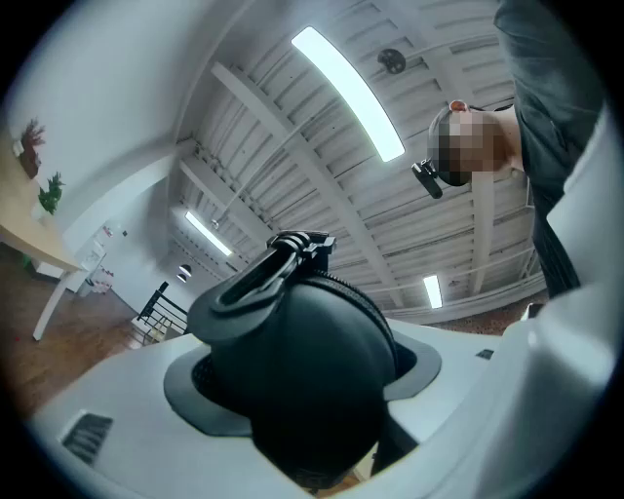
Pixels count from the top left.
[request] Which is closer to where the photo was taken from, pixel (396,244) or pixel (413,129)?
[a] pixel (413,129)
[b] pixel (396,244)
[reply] [a] pixel (413,129)
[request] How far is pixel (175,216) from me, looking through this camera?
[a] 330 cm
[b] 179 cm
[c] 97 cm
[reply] [a] 330 cm
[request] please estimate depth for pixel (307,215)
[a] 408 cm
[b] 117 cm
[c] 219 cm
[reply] [c] 219 cm
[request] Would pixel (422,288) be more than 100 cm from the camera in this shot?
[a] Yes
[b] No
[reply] [a] Yes
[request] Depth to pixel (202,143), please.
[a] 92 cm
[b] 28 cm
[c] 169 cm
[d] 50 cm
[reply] [c] 169 cm
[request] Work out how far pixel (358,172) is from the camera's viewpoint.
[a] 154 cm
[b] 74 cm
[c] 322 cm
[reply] [a] 154 cm
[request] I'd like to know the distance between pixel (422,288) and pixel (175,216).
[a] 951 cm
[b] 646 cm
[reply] [b] 646 cm
